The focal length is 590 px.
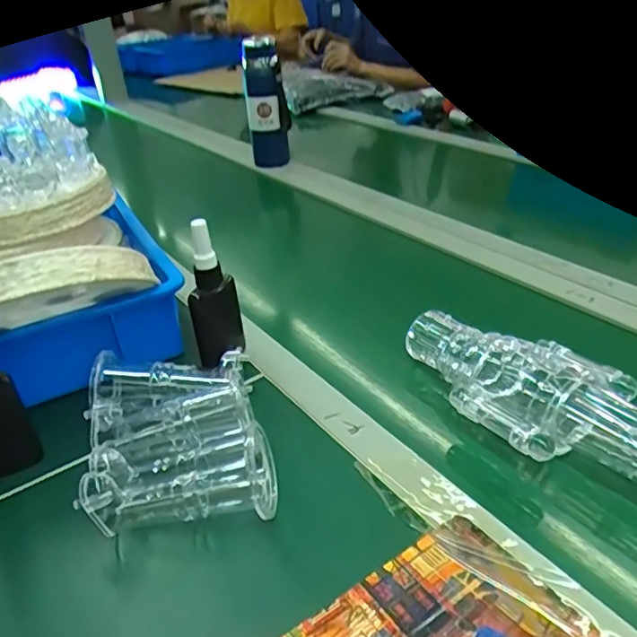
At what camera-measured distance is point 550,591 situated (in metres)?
0.372

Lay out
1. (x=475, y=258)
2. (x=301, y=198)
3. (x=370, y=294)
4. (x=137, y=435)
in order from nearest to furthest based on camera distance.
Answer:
1. (x=137, y=435)
2. (x=475, y=258)
3. (x=301, y=198)
4. (x=370, y=294)

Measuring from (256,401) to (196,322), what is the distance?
9.7cm

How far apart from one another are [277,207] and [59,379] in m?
0.724

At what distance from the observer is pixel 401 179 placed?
214.4cm

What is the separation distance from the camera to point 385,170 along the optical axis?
215.1 centimetres

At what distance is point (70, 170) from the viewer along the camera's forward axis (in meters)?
0.690

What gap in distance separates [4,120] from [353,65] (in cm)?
139.4

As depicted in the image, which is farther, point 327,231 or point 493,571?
point 327,231

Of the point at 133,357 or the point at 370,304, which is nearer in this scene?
the point at 133,357

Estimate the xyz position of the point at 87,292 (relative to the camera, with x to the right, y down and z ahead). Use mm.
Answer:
(-202, -22, 512)

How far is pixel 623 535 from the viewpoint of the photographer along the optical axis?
1.507ft

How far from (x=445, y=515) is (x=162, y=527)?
0.206 m

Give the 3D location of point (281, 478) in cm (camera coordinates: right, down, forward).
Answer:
(-2.9, 12.7, 46.4)

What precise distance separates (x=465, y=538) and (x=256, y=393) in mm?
238

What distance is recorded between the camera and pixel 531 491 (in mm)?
478

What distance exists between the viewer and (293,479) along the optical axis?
1.552 ft

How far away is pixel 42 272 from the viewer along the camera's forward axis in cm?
46.8

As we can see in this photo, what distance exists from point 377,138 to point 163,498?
193.7cm

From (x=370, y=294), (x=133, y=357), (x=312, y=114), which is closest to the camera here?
(x=133, y=357)

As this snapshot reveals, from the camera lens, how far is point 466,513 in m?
0.426

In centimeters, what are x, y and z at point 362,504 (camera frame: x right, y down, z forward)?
(3.6, 15.6, 49.0)

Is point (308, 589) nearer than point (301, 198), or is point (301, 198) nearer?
point (308, 589)
